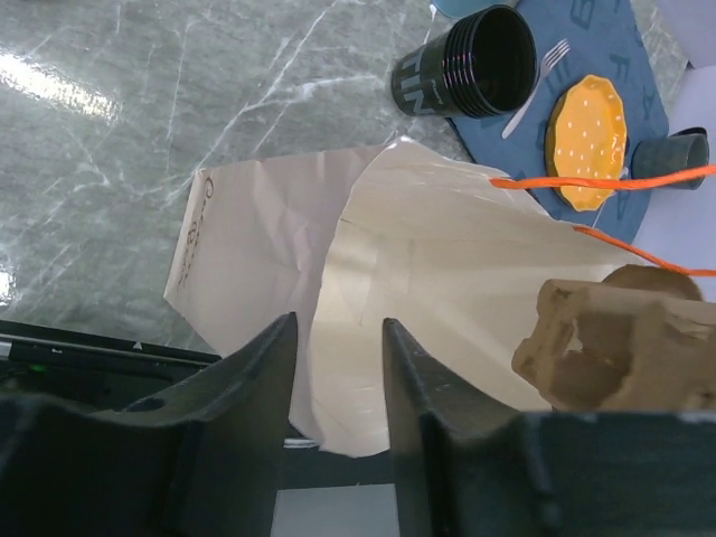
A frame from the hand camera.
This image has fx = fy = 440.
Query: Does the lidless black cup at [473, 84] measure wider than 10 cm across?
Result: No.
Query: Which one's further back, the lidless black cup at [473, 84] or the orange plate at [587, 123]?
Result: It's the orange plate.
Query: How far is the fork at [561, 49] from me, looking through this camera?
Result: The depth is 0.600 m.
